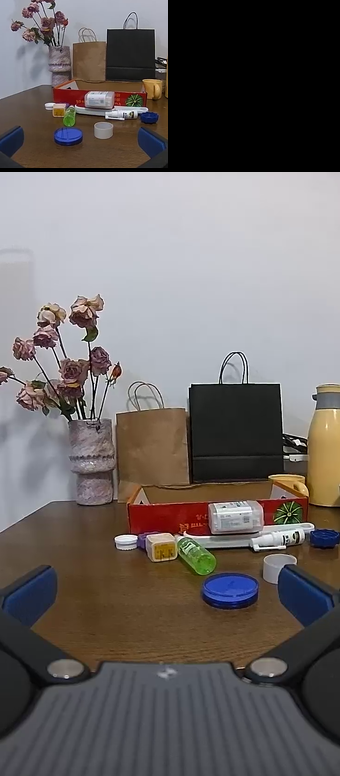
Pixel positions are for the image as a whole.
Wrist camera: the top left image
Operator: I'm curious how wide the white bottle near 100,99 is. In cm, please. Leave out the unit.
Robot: 5.3
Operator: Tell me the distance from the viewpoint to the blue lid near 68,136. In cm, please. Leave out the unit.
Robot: 37.7
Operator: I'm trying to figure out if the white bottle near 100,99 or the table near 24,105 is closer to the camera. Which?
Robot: white bottle
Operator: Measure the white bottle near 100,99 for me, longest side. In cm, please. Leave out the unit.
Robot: 8.8
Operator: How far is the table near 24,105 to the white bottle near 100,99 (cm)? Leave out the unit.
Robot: 32.1
